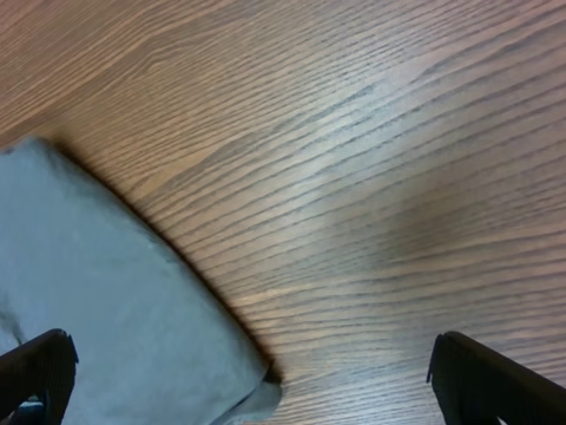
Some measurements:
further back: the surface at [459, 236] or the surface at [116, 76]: The surface at [116, 76]
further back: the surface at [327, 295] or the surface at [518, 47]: The surface at [327, 295]
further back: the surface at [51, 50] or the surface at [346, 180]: The surface at [51, 50]
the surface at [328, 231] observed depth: 284 mm
